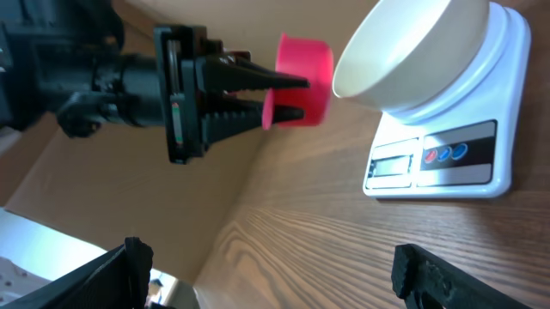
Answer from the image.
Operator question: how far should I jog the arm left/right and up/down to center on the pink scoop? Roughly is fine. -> 3 cm to the right; 5 cm up.
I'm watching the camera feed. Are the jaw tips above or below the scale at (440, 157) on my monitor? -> Below.
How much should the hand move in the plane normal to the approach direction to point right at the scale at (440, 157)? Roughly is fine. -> 15 cm to the right; 4 cm down.
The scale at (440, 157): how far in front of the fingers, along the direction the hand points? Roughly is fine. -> ~16 cm.
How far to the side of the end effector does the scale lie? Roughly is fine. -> 15 cm to the right.
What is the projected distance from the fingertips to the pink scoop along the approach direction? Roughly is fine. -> ~18 cm.
